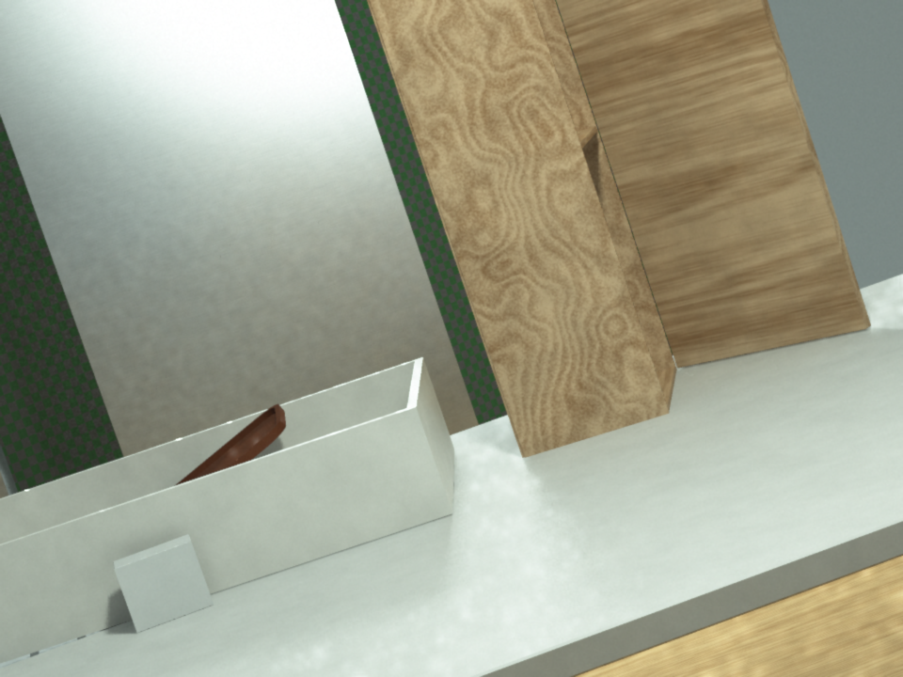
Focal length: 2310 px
Please determine how far apart point 850,323 and the box near 163,583 are. Roughly is fine.
The distance of point 850,323 from the box near 163,583 is about 3 ft.
Which object has the greater depth, point 66,437 or the box near 163,583?
Comparing point 66,437 with the box near 163,583, the object at greater depth is point 66,437.
Give me the range from the camera to point 640,206. Roughly is fine.
Point 640,206 sits 9 ft from the camera.
How far away from the viewer does point 250,450 sit? Roughly is fine.
Seen from the camera, point 250,450 lies at a depth of 9 ft.
